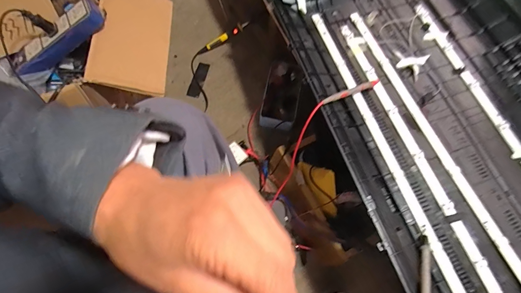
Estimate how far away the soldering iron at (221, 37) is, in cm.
86.9
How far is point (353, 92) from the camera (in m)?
0.496
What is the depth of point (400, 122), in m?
0.506
